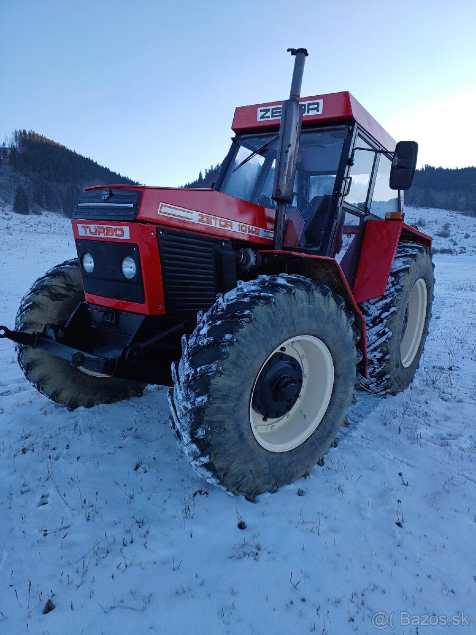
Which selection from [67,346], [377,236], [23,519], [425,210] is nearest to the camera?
[23,519]

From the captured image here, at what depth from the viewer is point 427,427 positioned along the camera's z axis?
124 inches

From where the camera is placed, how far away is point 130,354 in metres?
2.33

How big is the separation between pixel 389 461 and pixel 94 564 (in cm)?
190

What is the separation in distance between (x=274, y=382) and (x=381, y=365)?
4.73ft

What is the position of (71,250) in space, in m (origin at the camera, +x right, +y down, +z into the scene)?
(-8.09, -3.24, 18.84)

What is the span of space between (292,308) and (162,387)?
6.94 feet

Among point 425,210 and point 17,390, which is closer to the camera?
point 17,390

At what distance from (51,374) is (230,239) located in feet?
5.94

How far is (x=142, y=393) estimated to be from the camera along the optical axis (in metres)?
3.64

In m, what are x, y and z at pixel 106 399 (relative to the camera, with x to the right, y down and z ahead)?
(-1.16, 0.72, 3.41)

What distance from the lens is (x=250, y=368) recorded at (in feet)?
6.63

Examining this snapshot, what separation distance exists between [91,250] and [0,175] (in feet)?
293

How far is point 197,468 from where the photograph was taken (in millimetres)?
1980

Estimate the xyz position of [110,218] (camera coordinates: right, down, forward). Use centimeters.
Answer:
(-78, -61, 240)

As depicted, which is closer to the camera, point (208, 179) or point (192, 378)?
point (192, 378)

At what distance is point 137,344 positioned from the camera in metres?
2.36

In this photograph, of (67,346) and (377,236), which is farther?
(377,236)

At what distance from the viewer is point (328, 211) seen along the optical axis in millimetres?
3053

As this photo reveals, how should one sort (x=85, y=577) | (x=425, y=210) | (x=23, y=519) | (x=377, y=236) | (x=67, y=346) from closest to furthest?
1. (x=85, y=577)
2. (x=23, y=519)
3. (x=67, y=346)
4. (x=377, y=236)
5. (x=425, y=210)

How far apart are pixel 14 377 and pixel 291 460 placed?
3.08 meters

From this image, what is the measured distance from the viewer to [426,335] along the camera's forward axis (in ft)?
14.4

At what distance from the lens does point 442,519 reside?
2.14 m
